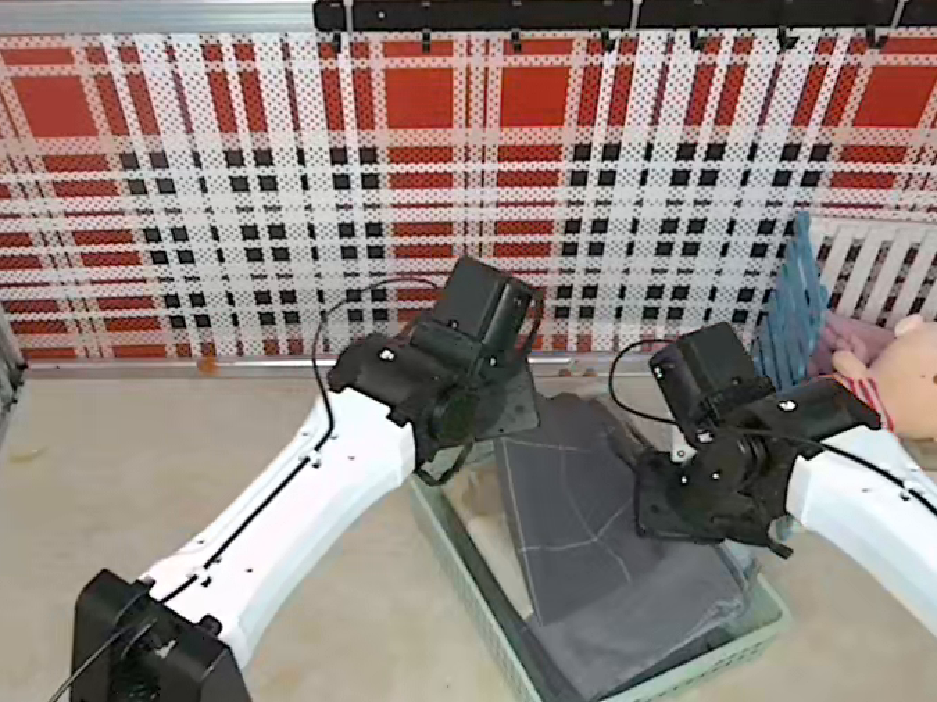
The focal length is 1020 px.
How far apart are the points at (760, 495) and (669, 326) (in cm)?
65.8
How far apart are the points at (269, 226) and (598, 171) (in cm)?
37.0
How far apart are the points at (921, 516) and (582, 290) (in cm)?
72.1
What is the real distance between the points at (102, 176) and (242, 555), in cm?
68.1
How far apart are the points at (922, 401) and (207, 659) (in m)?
0.766
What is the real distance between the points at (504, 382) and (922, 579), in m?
0.358
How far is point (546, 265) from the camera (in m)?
1.202
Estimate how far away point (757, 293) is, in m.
1.225
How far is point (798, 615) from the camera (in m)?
0.913
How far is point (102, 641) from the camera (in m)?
0.535
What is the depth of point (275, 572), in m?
0.556
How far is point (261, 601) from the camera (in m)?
0.549
